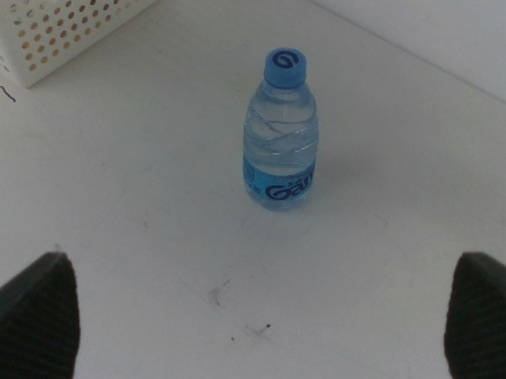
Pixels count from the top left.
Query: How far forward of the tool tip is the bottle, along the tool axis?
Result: 35.2 centimeters
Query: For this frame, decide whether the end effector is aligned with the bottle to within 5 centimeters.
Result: No
